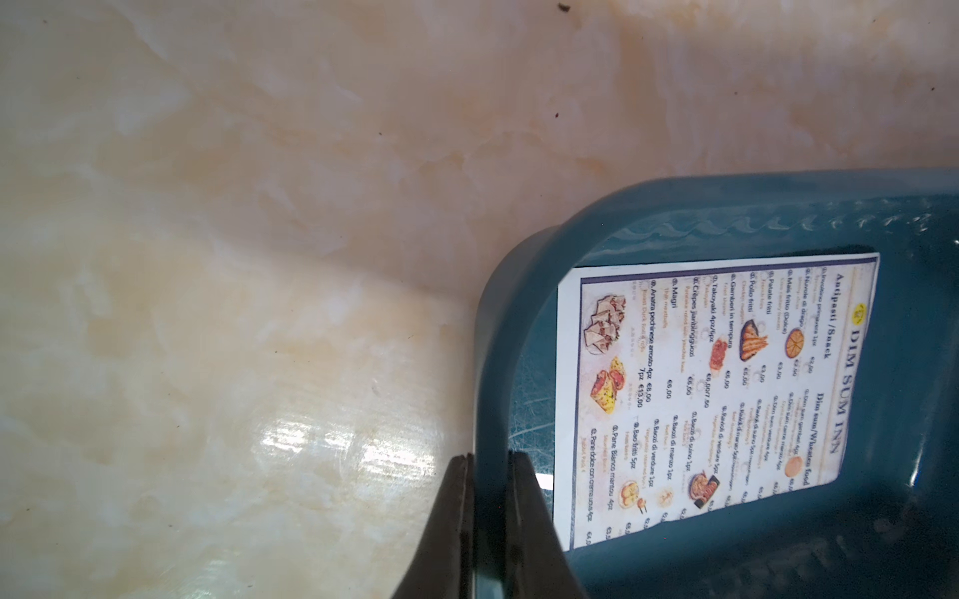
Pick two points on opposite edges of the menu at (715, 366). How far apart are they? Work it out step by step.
Actual size: about 13.6 cm
Edges: (710, 261), (722, 507)
Size in pixels = sqrt((722 - 710)^2 + (507 - 261)^2) = 246 px
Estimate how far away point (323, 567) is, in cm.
15.0
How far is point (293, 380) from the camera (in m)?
0.133
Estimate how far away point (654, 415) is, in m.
0.169
